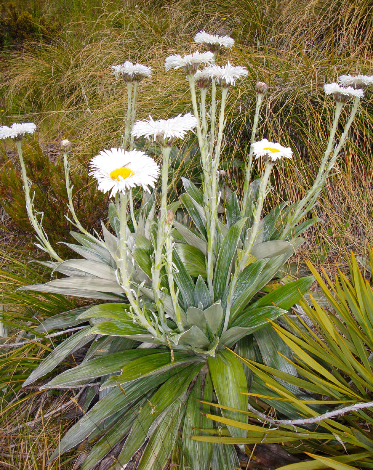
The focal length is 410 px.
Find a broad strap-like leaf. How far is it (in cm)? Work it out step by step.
Position in the image: (97, 368)
Opposite edges: (42, 387), (157, 349)
Apparent size = sqrt((157 - 42)**2 + (387 - 349)**2) = 121 px
Actual size ~ 17.7 cm
Distance from the camera = focal length * actual size / apparent size = 410 * 17.7 / 121 = 60.0 cm
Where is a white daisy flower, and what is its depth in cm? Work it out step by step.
Position in the image: (123, 170)
Opposite edges: (91, 169), (159, 171)
Apparent size = sqrt((159 - 91)**2 + (171 - 169)**2) = 68 px
Actual size ~ 7.7 cm
Distance from the camera = focal length * actual size / apparent size = 410 * 7.7 / 68 = 46.4 cm
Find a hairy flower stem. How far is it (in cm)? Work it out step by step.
Position in the image: (161, 240)
Opposite edges: (163, 328), (166, 147)
Apparent size = sqrt((166 - 163)**2 + (328 - 147)**2) = 181 px
Actual size ~ 22.2 cm
Distance from the camera = focal length * actual size / apparent size = 410 * 22.2 / 181 = 50.3 cm
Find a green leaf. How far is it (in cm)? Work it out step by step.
Position in the image: (110, 409)
Opposite edges: (50, 457), (176, 367)
Apparent size = sqrt((176 - 50)**2 + (457 - 367)**2) = 155 px
Actual size ~ 22.6 cm
Distance from the camera = focal length * actual size / apparent size = 410 * 22.6 / 155 = 59.8 cm
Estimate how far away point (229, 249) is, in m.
0.702
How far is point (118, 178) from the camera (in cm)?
44.6
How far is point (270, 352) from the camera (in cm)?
63.1
